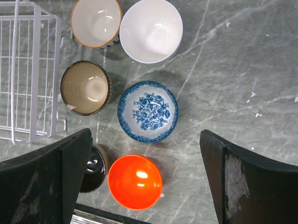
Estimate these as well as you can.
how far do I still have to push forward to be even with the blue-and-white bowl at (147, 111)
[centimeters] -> 16.9 centimeters.
